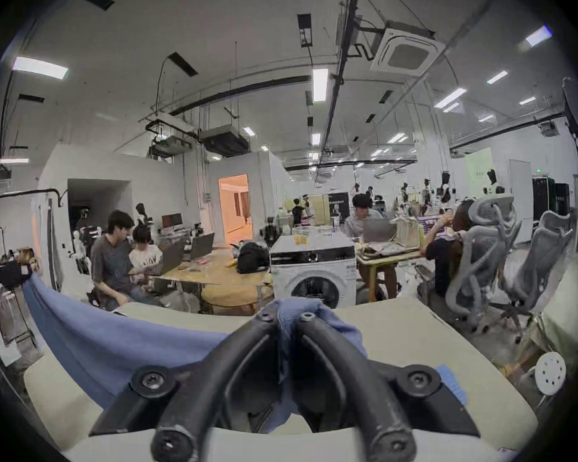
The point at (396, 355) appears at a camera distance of 0.516 m.
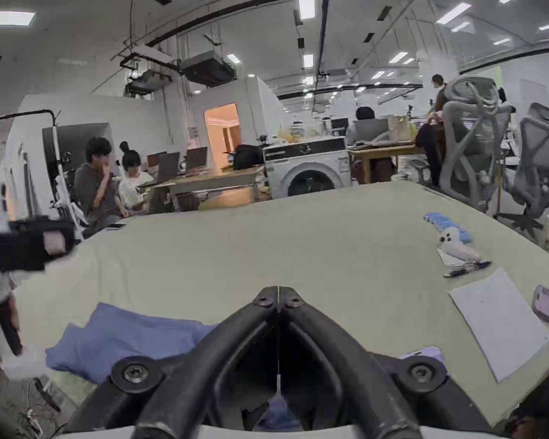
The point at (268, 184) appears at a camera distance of 1.407 m.
